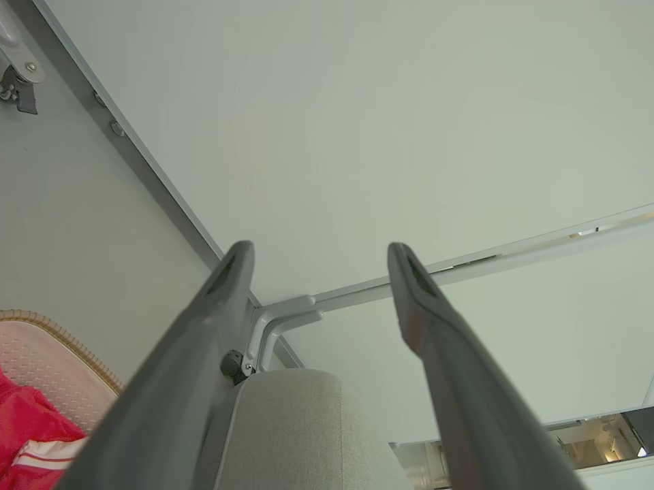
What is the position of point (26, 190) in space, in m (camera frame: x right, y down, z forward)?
(-0.468, -0.085, 0.483)

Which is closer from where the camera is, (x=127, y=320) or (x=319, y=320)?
(x=127, y=320)

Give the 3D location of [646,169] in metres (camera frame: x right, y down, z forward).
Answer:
(0.668, -0.157, 0.694)

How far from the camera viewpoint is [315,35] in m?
0.542

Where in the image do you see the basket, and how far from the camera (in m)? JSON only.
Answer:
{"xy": [45, 327], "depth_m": 0.337}

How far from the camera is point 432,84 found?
0.592 m

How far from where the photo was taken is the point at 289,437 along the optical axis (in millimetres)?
581

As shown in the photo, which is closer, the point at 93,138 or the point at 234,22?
the point at 234,22

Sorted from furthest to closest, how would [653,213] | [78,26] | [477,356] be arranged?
[653,213], [78,26], [477,356]

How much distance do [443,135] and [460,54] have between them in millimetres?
143

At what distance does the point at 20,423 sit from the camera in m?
0.354

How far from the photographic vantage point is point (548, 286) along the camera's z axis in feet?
2.959

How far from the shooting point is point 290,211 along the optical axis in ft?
2.496

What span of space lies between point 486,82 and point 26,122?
31.09 inches

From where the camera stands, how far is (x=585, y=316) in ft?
3.195

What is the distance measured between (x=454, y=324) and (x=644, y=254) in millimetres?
1071

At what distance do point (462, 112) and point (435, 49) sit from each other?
0.128 meters

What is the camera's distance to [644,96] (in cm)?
60.0
